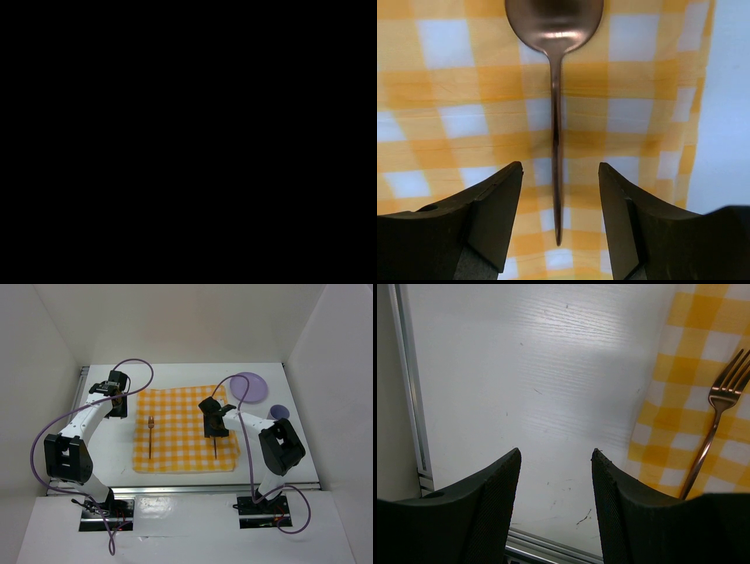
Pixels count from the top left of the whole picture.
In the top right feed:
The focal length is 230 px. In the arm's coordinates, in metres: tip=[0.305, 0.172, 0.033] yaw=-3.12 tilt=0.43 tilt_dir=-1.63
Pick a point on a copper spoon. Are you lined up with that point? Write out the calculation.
Copper spoon: pixel (555, 105)
Where the gripper would land: (559, 157)
Offset right in the picture: about -0.002 m
Offset up in the picture: about 0.038 m
Picture right, in the arm's axes = (cos(yaw), sin(yaw)) = (cos(-3.12), sin(-3.12)) = (-1.000, -0.022)
Picture up, in the arm's axes = (-sin(yaw), cos(yaw)) = (0.022, -1.000)
Move = offset right * picture right + offset up * picture up = -0.002 * (-1.000, -0.022) + 0.038 * (0.022, -1.000) = (0.003, -0.038) m
Goal = tip + move = (0.305, 0.172) + (0.003, -0.038) = (0.308, 0.134) m
Distance to move = sqrt(0.003^2 + (-0.038)^2) = 0.038 m
Lined up (within 0.02 m)? 0.038 >= 0.02, so no
